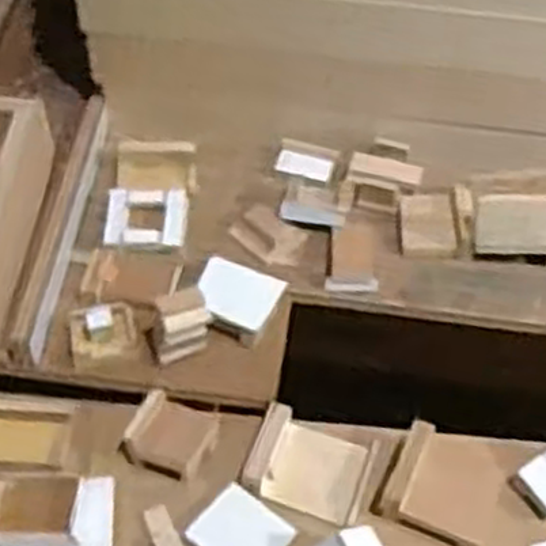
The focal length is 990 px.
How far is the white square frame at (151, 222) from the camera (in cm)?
100.7
